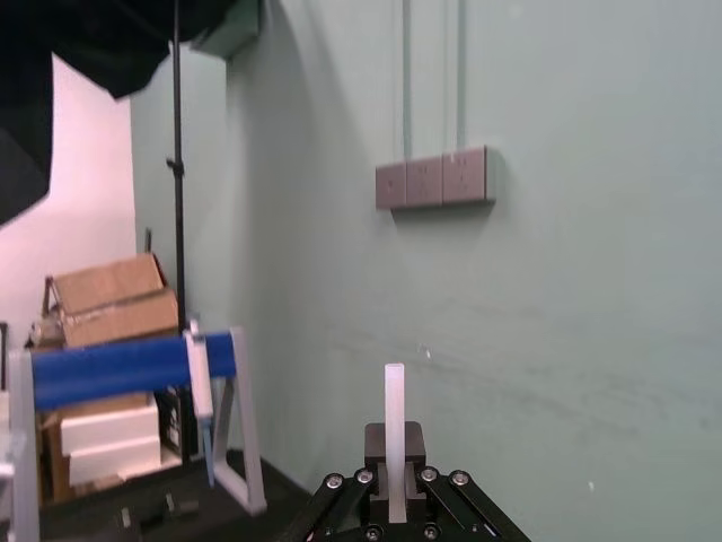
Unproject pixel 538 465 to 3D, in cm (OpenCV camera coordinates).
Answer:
(28.0, 30.4, 71.4)

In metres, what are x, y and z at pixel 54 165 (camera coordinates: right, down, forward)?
(-1.533, -0.557, 2.172)

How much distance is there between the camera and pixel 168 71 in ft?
6.249

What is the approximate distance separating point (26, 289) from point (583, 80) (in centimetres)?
249.7

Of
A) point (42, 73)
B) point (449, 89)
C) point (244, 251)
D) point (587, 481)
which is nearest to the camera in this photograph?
point (587, 481)

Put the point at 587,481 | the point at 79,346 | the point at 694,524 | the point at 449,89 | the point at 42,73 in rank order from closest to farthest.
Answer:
the point at 694,524, the point at 587,481, the point at 449,89, the point at 42,73, the point at 79,346

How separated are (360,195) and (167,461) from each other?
1.308m

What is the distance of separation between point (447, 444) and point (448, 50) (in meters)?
0.732

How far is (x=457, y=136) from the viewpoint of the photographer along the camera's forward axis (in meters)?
0.791

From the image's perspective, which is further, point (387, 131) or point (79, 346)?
point (79, 346)

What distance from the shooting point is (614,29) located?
23.28 inches

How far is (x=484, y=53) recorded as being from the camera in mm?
739

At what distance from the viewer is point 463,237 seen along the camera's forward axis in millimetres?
797

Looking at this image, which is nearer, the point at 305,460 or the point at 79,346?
the point at 305,460

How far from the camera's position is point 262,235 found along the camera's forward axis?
4.422 ft

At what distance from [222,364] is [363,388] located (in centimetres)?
42.9

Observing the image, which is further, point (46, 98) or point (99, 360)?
point (46, 98)

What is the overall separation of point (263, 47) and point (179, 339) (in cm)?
98.1

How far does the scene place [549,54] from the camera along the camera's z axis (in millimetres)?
658

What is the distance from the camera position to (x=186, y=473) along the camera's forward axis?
78.4 centimetres

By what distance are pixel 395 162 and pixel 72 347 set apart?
4.497 ft

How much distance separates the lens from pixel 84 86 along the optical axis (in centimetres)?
222.0

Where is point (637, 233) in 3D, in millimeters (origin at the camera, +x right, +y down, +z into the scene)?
(363, -60, 587)
